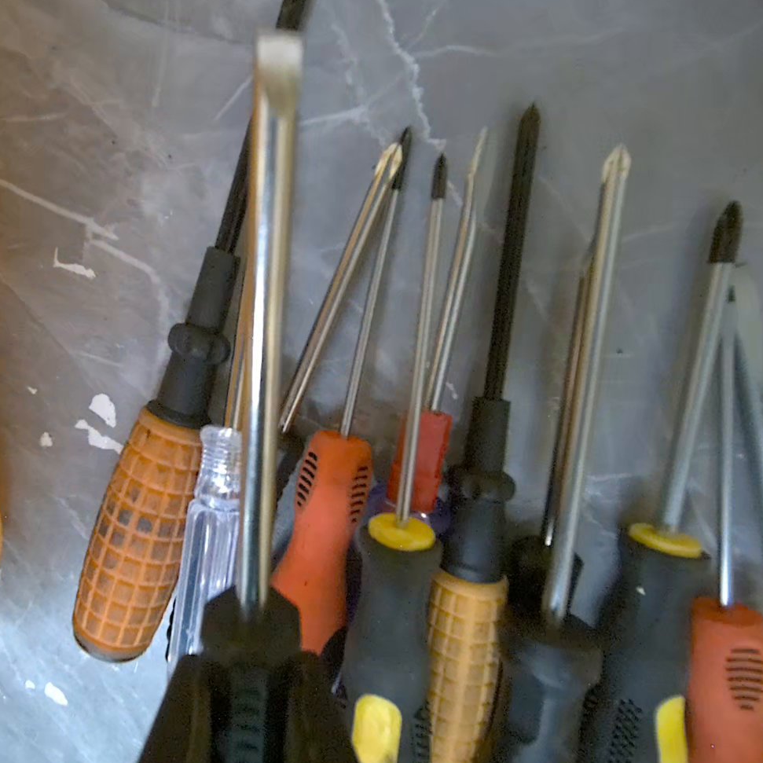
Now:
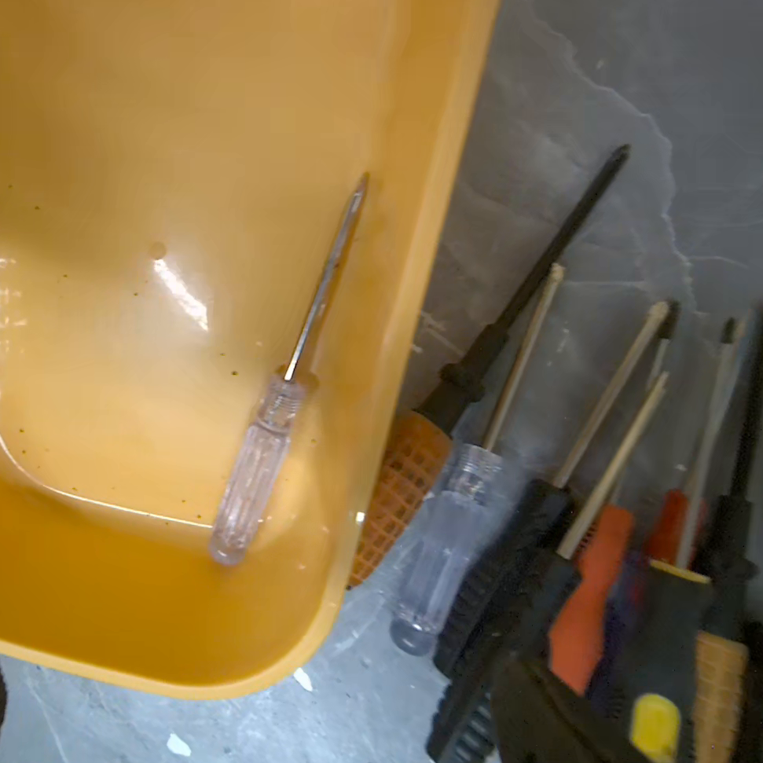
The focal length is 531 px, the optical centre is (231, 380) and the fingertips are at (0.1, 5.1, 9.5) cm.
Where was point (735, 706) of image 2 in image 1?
[489, 658]
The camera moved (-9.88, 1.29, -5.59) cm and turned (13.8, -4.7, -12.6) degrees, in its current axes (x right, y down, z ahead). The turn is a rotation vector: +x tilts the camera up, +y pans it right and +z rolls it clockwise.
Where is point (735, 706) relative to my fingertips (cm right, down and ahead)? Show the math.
Same point in image 1: (489, 658)
Lens distortion: small
Without the rotation = (489, 658) rotated by (-13.8, 4.7, 12.6) degrees = (503, 941)
Parallax in y = 941 - 706 = 235 px
Pixels from centre = 941 - 380 = 561 px
Depth = (focal length * move down - pixels from centre * move ahead) / parallax = (531 * 1.29 - 561 * (-5.59)) / 235 = (684.99 - (-3135.99)) / 235 = 3820.98 / 235 = 16.3 cm
Right of the camera: about 15.5 cm
Down from the camera: about 9.4 cm
Offset = (right, down, depth) - fingertips = (15.5, 9.4, 16.3) - (0.1, 5.1, 9.5) = (15.4, 4.3, 6.8) cm
Would the fingertips close on that exact spot? no
